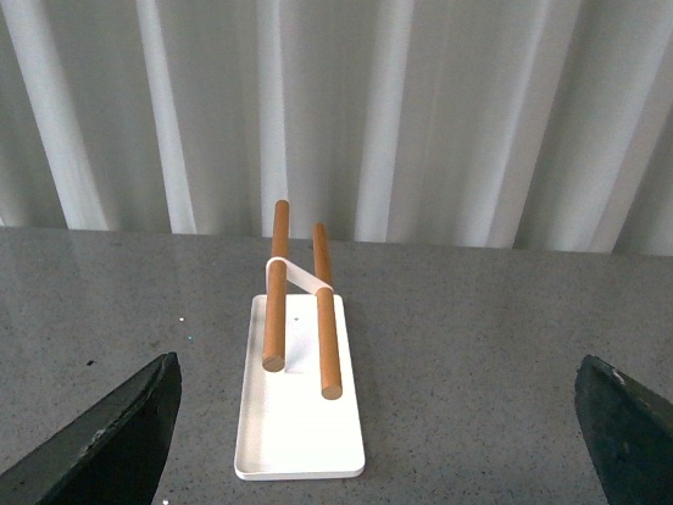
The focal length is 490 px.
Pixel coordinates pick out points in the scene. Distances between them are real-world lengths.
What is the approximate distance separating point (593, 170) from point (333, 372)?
543 millimetres

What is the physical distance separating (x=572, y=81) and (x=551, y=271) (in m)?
0.26

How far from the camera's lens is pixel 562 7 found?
1.869 ft

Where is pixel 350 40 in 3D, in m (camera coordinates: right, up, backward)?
(0.017, 0.259, -0.607)

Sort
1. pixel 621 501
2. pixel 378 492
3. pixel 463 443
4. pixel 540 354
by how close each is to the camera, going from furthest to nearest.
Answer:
pixel 540 354 > pixel 463 443 > pixel 378 492 > pixel 621 501

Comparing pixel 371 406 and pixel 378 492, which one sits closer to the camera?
pixel 378 492

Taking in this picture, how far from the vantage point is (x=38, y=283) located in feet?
1.99

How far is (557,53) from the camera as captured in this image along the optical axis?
1.969ft

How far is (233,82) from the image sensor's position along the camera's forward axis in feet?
2.13

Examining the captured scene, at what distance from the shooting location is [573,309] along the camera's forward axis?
0.62 metres

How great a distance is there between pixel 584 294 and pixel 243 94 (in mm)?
533

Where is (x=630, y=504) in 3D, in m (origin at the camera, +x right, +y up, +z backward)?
(0.051, -0.044, -0.083)

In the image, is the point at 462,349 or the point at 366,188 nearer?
the point at 462,349

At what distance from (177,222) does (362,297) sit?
31.0cm

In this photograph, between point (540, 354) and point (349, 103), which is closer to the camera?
point (540, 354)

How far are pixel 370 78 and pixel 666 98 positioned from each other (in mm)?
376

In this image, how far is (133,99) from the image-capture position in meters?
0.66

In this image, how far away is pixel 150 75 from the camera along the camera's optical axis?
60.5 centimetres

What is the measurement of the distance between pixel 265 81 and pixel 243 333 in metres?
0.32

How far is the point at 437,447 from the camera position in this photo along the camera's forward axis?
16.63 inches

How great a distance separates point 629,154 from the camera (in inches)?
25.97

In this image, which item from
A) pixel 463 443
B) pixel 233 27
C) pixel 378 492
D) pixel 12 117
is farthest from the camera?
pixel 12 117

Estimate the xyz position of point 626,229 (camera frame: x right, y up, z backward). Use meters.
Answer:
(0.457, 0.035, -0.773)
